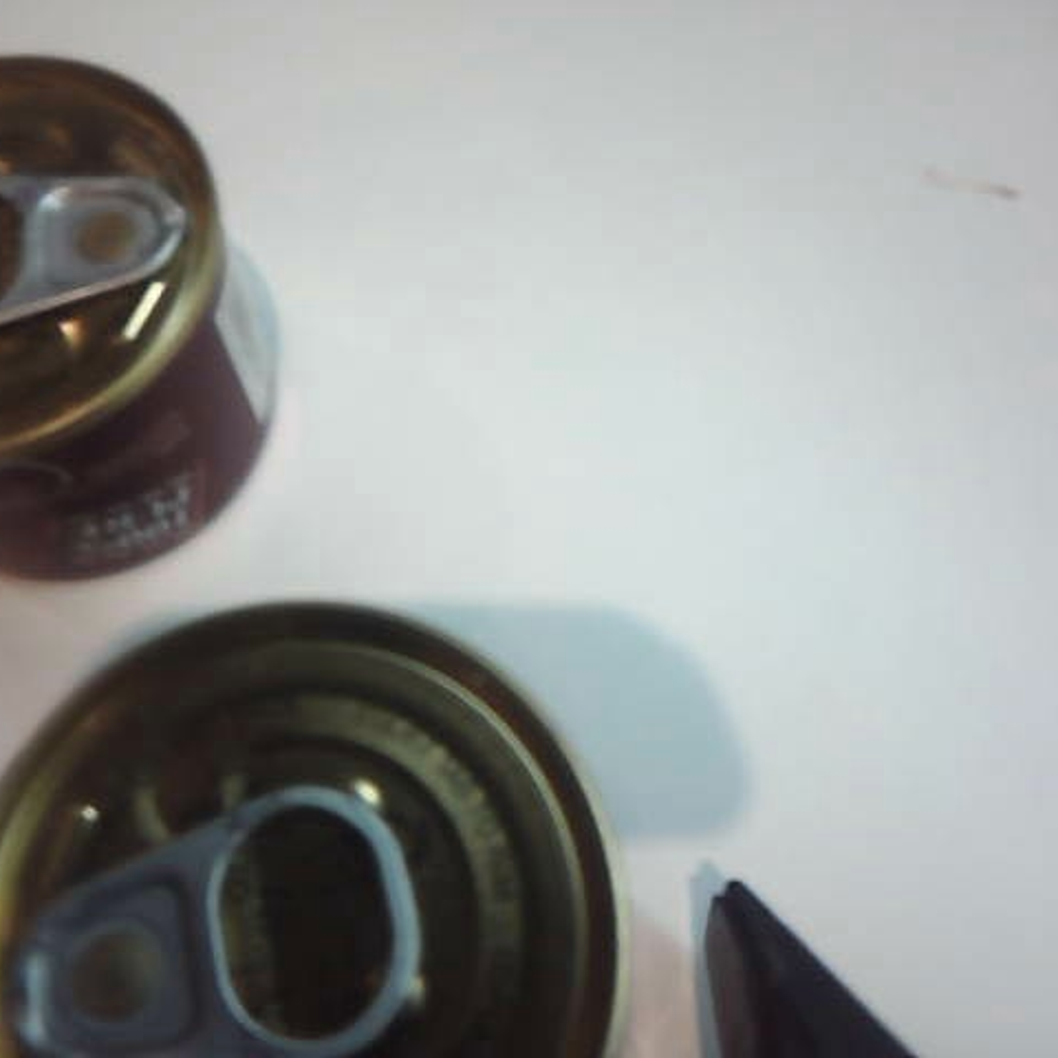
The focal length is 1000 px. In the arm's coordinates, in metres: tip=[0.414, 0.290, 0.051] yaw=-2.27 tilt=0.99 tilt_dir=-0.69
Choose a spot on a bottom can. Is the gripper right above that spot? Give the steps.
Bottom can: at (296, 836)
Going straight down, the gripper lands at: (344, 915)
Error right in the image ~ -0.003 m
Error up in the image ~ 0.005 m
Image right, in the arm's axes = (cos(yaw), sin(yaw)) = (cos(-2.27), sin(-2.27)) = (-0.644, -0.765)
Image up, in the arm's axes = (-sin(yaw), cos(yaw)) = (0.765, -0.644)
Move = error right * image right + error up * image up = -0.003 * (-0.644, -0.765) + 0.005 * (0.765, -0.644) = (0.006, -0.001) m
Target = tip + move = (0.414, 0.290) + (0.006, -0.001) = (0.420, 0.289) m
Distance to move = sqrt(0.006**2 + (-0.001)**2) = 0.006 m
Lined up (within 0.02 m)? 0.006 < 0.02, so yes
